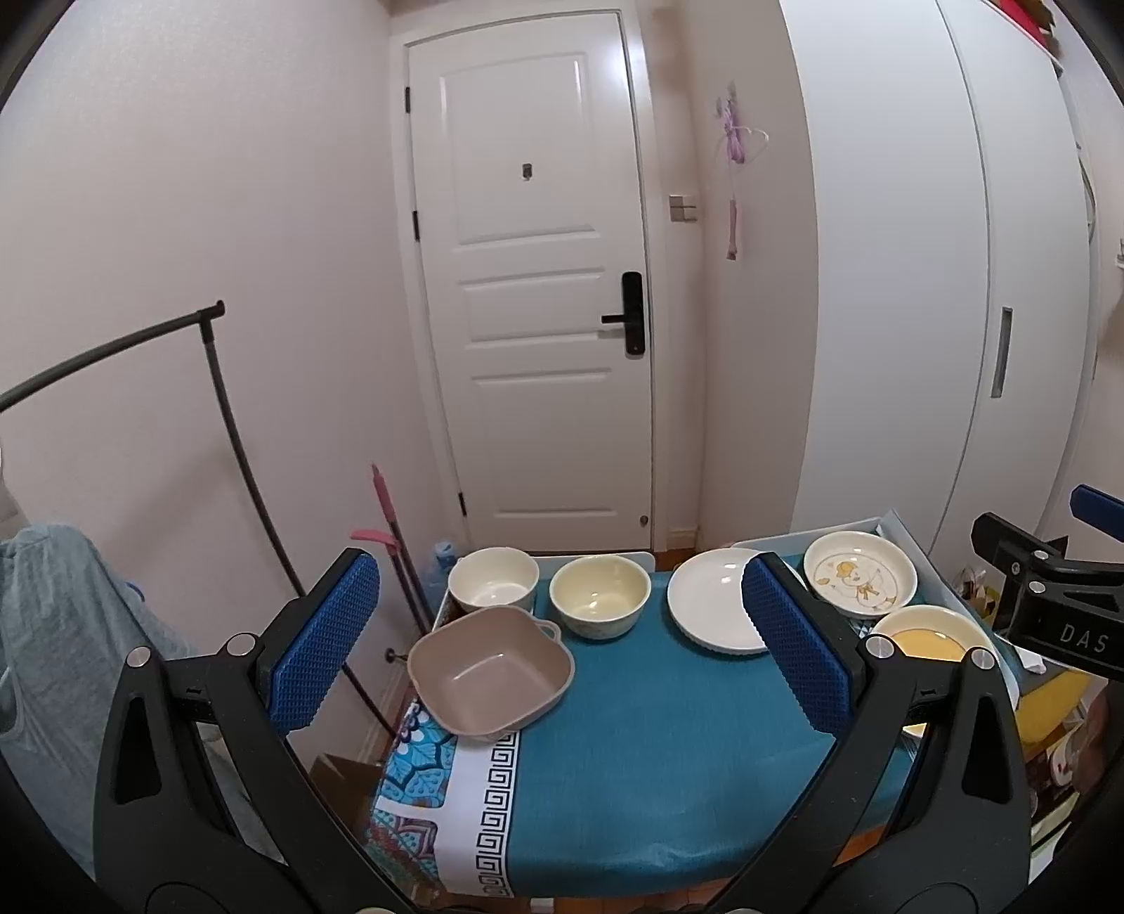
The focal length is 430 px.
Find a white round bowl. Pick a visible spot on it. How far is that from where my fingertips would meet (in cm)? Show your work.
Where the fingertips would meet: at (560, 563), depth ≈ 13.1 cm
White round bowl: at (494, 581), depth ≈ 51.2 cm
Ahead = object depth - fingertip depth = 51.2 - 13.1 = 38.1 cm
Right of the fingertips ≈ -8.4 cm
Down from the fingertips ≈ 12.5 cm
Straight-line distance = √(ahead² + right² + down²) = √(38.1² + (-8.4)² + 12.5²) = 41.0 cm
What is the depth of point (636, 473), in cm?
149.1
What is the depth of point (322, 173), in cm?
75.5
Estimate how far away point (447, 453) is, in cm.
150.8
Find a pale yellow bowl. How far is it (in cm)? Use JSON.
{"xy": [599, 596], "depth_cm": 48.7}
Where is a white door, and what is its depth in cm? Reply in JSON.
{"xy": [534, 282], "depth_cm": 125.8}
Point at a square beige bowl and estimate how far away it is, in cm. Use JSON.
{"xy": [492, 676], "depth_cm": 39.9}
